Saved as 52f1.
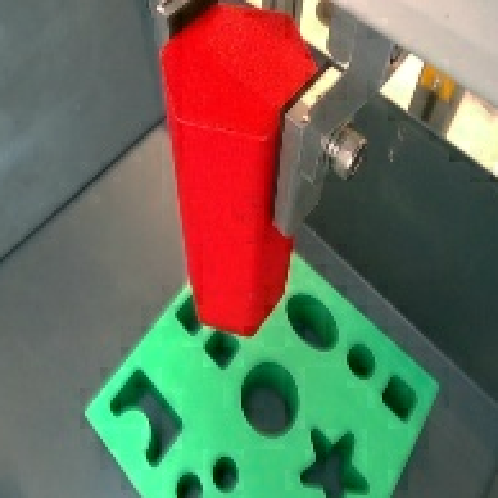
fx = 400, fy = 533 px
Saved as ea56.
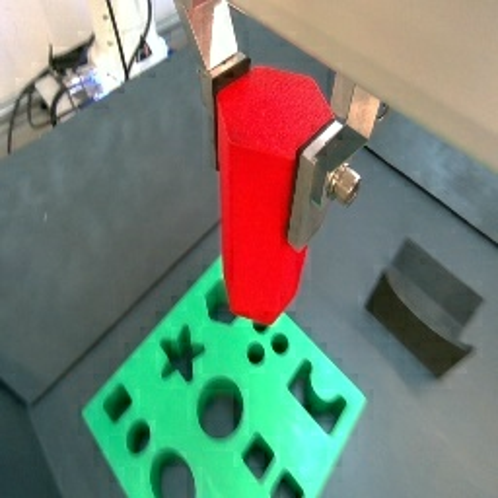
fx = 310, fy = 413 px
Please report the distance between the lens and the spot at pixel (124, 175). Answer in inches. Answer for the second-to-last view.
20.9
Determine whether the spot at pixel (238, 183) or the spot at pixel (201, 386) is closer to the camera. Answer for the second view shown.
spot at pixel (238, 183)
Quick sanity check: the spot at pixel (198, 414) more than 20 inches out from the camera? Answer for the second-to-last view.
No.
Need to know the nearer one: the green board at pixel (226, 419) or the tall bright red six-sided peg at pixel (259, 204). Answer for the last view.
tall bright red six-sided peg
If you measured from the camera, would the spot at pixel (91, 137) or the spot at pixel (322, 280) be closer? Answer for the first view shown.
spot at pixel (322, 280)
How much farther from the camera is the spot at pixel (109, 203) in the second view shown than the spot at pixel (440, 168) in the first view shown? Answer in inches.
2.4
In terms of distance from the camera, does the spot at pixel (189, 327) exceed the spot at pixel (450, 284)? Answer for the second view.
No.
